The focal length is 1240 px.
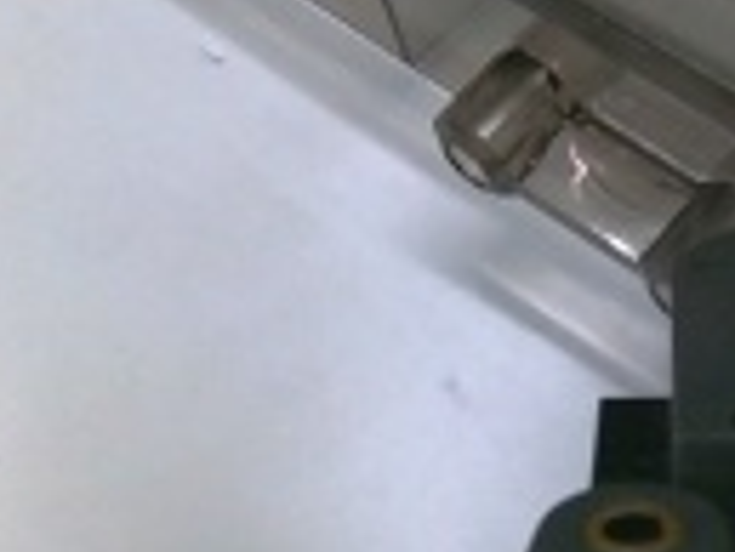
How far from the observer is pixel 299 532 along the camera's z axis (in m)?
0.124

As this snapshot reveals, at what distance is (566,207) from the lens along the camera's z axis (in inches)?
4.09

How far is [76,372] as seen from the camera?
0.138 meters

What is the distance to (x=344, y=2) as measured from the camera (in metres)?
0.145

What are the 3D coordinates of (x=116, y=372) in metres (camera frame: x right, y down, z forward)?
(-0.025, 0.010, 0.137)

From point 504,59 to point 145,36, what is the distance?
67mm

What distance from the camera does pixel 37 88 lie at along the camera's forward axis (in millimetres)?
159

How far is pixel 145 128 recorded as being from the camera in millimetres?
152

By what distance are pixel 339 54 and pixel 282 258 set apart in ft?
0.090

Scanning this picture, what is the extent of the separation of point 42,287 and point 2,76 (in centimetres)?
3.1

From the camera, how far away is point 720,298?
83mm

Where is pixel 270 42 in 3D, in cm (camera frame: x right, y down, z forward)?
(-1.1, -2.8, 15.4)

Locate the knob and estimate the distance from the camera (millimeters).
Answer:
[509, 116], 103 millimeters

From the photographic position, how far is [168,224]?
0.145 m

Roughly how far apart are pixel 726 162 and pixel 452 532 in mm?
46
